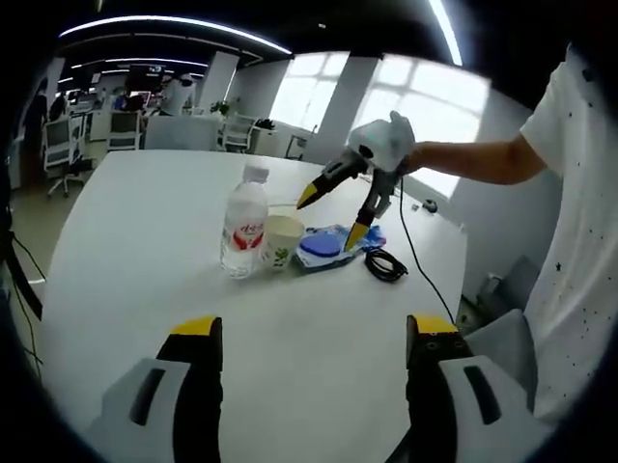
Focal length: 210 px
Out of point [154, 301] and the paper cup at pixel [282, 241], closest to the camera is point [154, 301].
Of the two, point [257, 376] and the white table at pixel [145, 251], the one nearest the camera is point [257, 376].
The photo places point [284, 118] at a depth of 384 centimetres.
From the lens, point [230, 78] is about 423 centimetres away.
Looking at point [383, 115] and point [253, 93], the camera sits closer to point [383, 115].
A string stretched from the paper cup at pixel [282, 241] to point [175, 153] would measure 79 centimetres.
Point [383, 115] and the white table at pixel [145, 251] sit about 306 centimetres from each other.
